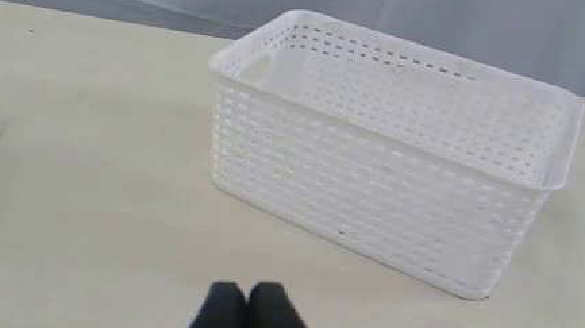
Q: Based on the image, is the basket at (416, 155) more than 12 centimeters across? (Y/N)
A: Y
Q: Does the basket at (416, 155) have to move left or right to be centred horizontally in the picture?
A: left
